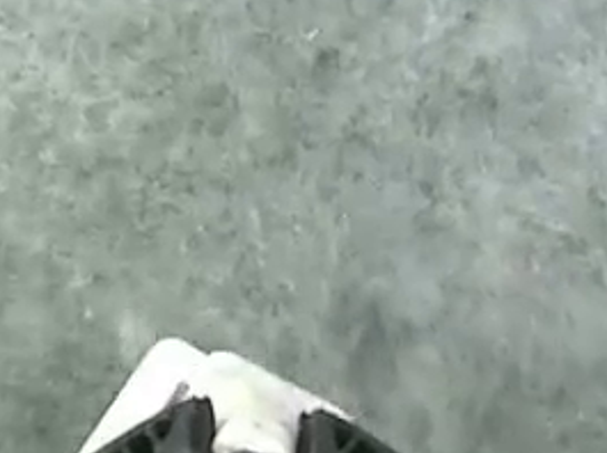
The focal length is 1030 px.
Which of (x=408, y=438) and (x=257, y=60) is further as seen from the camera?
(x=257, y=60)

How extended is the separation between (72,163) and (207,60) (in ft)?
0.107

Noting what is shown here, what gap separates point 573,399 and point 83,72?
111mm

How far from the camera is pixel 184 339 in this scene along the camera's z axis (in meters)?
0.188

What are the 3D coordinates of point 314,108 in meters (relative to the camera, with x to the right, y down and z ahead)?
(0.002, -0.022, 0.197)

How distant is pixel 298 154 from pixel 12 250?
0.057 metres

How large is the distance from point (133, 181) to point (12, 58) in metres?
0.036

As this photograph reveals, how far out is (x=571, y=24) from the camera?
19.6cm

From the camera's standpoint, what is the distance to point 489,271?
0.610ft

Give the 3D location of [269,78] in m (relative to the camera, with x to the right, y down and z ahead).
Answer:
(-0.007, -0.028, 0.199)

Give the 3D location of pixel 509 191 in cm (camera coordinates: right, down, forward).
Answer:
(3.8, -0.7, 18.9)

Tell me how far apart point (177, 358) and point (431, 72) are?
7.2 centimetres

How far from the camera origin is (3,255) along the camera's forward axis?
19.5 cm

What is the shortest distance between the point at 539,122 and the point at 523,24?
20 mm

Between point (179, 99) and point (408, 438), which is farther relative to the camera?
point (179, 99)

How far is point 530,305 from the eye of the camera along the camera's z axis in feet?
0.603

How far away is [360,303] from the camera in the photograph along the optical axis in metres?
0.187

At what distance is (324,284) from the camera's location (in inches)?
7.40

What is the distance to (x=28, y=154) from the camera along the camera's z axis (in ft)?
0.657

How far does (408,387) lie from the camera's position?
0.597 feet

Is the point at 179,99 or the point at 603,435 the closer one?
the point at 603,435
